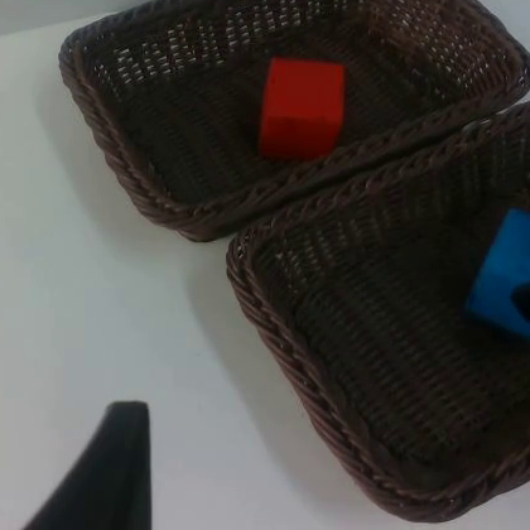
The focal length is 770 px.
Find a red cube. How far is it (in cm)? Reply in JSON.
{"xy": [300, 109], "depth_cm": 50.9}
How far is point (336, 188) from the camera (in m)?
0.477
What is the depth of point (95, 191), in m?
0.563
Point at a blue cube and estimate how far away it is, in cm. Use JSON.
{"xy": [506, 290], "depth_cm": 44.6}
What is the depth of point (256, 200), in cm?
46.6
